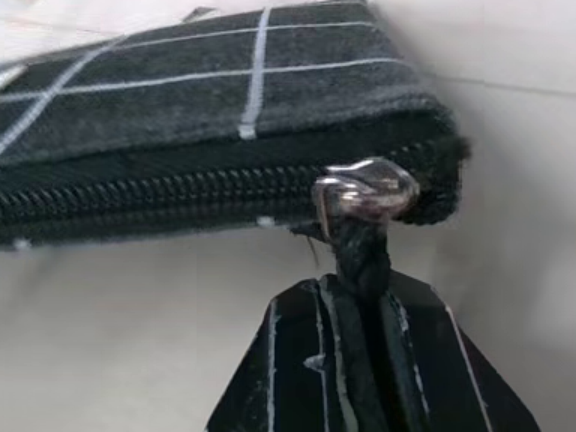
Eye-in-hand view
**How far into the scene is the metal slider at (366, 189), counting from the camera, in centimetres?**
~7.8 cm

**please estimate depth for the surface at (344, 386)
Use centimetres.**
~6.5 cm

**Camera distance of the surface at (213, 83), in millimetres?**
~116 mm

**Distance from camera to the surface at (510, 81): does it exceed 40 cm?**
nope

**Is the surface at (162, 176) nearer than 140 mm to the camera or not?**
yep

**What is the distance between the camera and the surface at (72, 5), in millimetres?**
~279 mm

